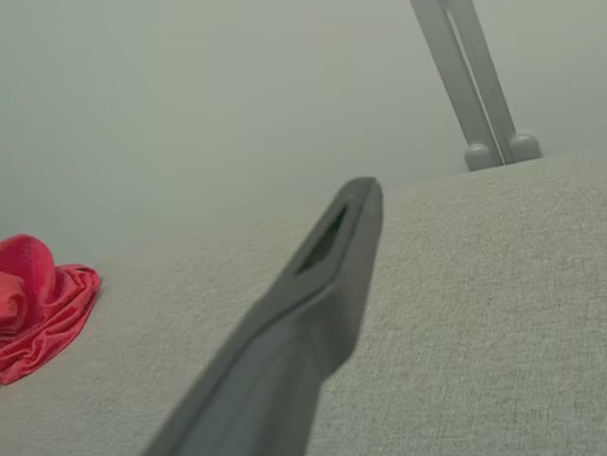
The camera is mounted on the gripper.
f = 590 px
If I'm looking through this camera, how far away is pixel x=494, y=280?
Roughly 34.0 cm.

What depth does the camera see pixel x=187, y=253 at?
I'd estimate 60.1 cm.

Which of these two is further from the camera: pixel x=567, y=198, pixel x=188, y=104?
Farther: pixel x=188, y=104

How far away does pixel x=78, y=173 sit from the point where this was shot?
The camera is 113.8 cm from pixel x=78, y=173.

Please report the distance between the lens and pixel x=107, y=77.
Close to 99.1 cm.

